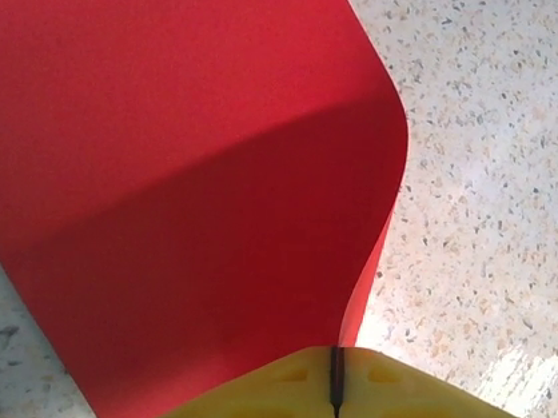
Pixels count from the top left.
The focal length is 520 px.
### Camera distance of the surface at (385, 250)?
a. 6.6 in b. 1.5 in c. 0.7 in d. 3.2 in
a.

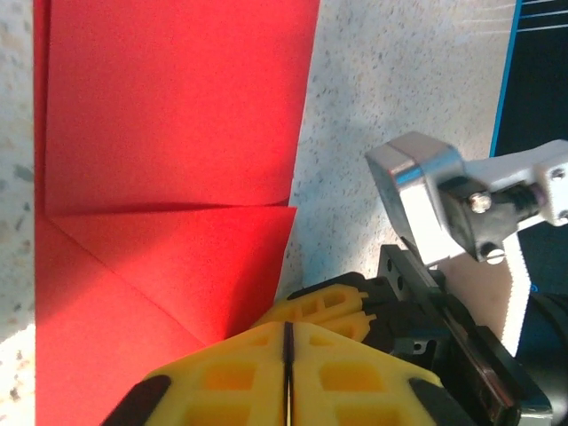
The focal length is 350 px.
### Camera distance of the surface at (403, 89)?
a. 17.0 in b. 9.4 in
b.

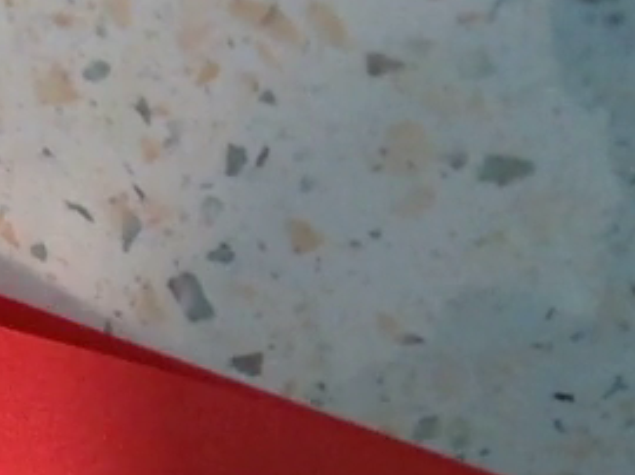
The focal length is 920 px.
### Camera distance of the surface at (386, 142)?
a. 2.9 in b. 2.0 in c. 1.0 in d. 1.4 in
a.

